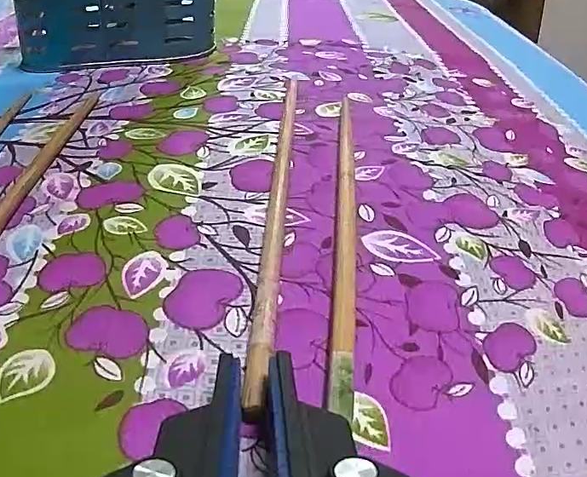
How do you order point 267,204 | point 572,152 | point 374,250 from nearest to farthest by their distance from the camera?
point 374,250 → point 267,204 → point 572,152

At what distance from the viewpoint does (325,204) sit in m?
0.204

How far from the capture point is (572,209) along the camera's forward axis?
21.6 centimetres

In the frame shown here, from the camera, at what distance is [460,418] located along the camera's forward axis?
126 mm

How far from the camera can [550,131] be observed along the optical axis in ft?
0.943

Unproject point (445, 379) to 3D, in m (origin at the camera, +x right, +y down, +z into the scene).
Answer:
(0.042, 0.039, 0.137)

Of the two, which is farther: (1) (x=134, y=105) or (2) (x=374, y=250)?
(1) (x=134, y=105)

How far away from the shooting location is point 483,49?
0.435 meters

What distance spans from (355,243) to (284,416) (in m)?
0.091

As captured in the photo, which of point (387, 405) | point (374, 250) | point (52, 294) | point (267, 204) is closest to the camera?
point (387, 405)

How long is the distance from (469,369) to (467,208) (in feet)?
0.287

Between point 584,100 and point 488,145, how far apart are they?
6.41 inches

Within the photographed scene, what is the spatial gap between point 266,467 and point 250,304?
0.055 m

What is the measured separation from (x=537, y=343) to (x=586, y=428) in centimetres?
3.3

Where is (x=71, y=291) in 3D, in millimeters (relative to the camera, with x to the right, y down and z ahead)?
(-70, 17, 155)

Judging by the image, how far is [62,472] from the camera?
0.105m

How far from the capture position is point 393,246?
0.185m

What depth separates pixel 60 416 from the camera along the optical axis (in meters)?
0.118

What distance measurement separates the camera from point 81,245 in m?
0.174

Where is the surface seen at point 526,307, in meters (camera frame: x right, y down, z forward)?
(0.078, 0.023, 0.161)

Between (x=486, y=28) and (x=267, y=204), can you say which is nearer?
(x=267, y=204)

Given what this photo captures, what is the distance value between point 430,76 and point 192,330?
0.913 ft

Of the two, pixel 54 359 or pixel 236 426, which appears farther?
pixel 54 359
